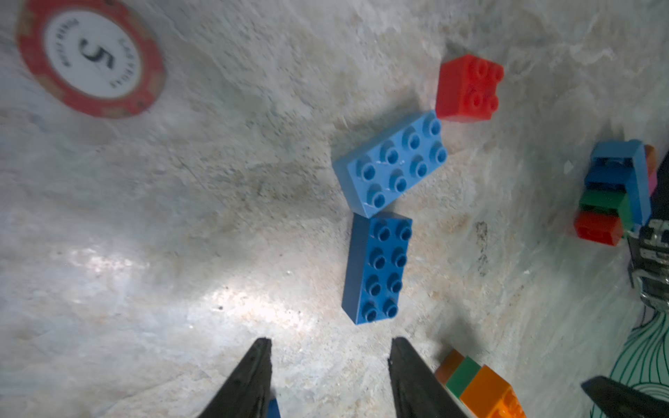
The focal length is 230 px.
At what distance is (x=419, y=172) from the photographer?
13.9 centimetres

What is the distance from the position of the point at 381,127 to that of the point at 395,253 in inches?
2.88

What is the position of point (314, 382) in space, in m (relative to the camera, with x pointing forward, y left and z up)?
(0.164, 0.011, -0.111)

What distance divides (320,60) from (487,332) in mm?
290

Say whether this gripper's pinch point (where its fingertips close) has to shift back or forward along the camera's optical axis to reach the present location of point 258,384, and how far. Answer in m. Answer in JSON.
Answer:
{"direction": "back", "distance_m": 0.020}

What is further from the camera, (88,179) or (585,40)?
(585,40)

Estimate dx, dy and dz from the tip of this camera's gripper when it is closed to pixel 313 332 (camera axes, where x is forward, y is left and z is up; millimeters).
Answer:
(60, 11, -23)

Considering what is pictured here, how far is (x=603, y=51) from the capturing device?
228mm

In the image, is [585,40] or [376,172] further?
[585,40]

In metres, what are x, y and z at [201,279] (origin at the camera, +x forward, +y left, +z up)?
(0.119, 0.065, -0.031)

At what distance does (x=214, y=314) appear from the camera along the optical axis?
125 millimetres

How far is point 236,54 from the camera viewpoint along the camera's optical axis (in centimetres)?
10.5

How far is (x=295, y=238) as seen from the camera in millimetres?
136

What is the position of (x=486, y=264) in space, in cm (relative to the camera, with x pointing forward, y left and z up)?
(22.3, -15.0, -4.6)

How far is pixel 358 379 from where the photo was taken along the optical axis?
0.598 feet

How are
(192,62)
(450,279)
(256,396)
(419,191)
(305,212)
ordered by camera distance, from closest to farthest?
(256,396) → (192,62) → (305,212) → (419,191) → (450,279)

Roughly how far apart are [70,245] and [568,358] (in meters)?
0.60

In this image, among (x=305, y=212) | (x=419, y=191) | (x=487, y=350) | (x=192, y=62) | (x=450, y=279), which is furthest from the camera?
(x=487, y=350)

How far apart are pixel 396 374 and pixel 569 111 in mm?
292

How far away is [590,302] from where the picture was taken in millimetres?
363

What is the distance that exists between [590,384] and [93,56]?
0.886 feet

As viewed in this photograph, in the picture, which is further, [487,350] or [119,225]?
[487,350]

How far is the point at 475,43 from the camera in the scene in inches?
6.35

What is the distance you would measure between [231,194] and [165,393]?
0.10 metres

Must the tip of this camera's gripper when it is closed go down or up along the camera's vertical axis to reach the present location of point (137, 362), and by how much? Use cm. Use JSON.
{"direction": "down", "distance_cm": 1.8}

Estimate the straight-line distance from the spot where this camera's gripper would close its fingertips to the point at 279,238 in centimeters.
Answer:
5.9

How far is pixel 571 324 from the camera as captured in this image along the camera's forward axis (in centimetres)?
35.0
